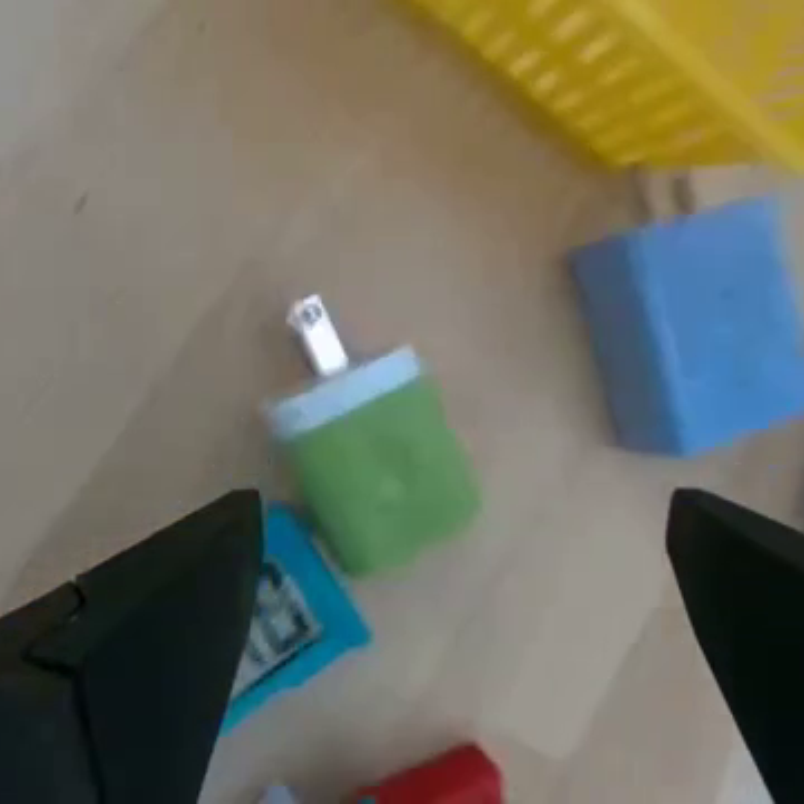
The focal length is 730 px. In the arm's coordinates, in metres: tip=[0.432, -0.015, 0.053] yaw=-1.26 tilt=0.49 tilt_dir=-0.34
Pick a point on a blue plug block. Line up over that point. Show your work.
Blue plug block: pixel (686, 280)
Going straight down, the gripper lands at: (391, 490)
Error right in the picture ≈ 0.069 m
Error up in the picture ≈ 0.048 m
Picture right, in the arm's axes = (cos(yaw), sin(yaw)) = (cos(-1.26), sin(-1.26)) = (0.306, -0.952)
Picture up, in the arm's axes = (-sin(yaw), cos(yaw)) = (0.952, 0.306)
Move = error right × picture right + error up × picture up = 0.069 × (0.306, -0.952) + 0.048 × (0.952, 0.306) = (0.067, -0.051) m
New position = tip + move = (0.432, -0.015) + (0.067, -0.051) = (0.499, -0.066) m
Length of the move = √(0.067² + (-0.051)²) = 0.084 m
Lined up already (within 0.02 m)? 0.084 ≥ 0.02, so no
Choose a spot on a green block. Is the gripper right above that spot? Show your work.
Green block: pixel (374, 450)
Going straight down, the gripper lands at: (391, 490)
Error right in the picture ≈ -0.005 m
Error up in the picture ≈ 0.009 m
Picture right, in the arm's axes = (cos(yaw), sin(yaw)) = (cos(-1.26), sin(-1.26)) = (0.306, -0.952)
Picture up, in the arm's axes = (-sin(yaw), cos(yaw)) = (0.952, 0.306)
Move = error right × picture right + error up × picture up = -0.005 × (0.306, -0.952) + 0.009 × (0.952, 0.306) = (0.007, 0.008) m
New position = tip + move = (0.432, -0.015) + (0.007, 0.008) = (0.439, -0.007) m
Length of the move = √(0.007² + 0.008²) = 0.011 m
Lined up (within 0.02 m)? 0.011 < 0.02, so yes
